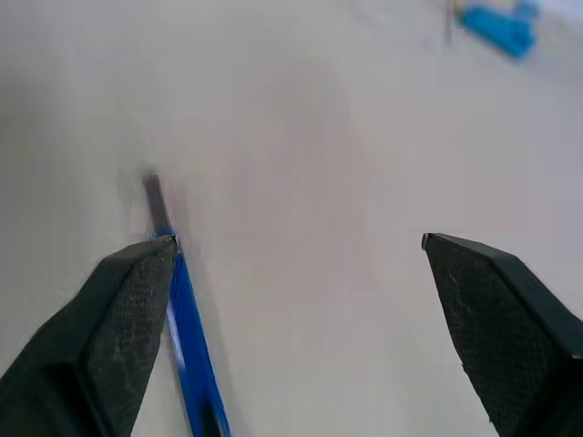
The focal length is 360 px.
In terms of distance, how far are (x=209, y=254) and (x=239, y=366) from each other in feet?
0.179

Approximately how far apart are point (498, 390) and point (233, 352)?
0.372ft

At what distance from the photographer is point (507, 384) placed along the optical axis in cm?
6.6

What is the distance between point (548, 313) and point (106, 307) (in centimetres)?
7.7

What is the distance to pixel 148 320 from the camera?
0.081 m

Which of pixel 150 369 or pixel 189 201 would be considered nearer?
pixel 150 369

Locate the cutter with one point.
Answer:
[191, 336]

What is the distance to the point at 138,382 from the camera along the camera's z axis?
0.247 ft

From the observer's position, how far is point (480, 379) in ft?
0.245

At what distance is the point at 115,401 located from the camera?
0.064 metres

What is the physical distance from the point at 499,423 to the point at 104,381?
0.074 m

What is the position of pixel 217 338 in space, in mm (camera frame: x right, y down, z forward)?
(-30, 54, 159)

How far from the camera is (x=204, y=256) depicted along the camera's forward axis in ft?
0.579

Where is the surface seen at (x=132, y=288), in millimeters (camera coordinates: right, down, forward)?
(-31, 14, 72)

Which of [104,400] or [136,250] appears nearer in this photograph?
[104,400]

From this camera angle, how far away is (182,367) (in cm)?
14.7

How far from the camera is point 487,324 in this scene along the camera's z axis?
0.072 m

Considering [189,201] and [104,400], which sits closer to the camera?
[104,400]
